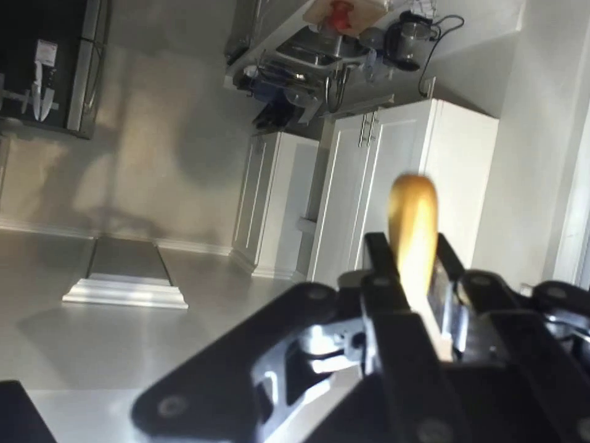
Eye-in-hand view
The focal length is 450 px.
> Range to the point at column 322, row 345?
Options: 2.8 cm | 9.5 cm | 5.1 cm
9.5 cm
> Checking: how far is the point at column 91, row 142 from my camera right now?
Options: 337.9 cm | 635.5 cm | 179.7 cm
337.9 cm
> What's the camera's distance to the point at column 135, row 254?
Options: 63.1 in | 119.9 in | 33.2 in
119.9 in
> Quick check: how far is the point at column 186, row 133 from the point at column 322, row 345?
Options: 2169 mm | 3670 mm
3670 mm
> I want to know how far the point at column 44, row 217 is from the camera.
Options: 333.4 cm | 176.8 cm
333.4 cm
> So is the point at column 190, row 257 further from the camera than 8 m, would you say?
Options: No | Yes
No
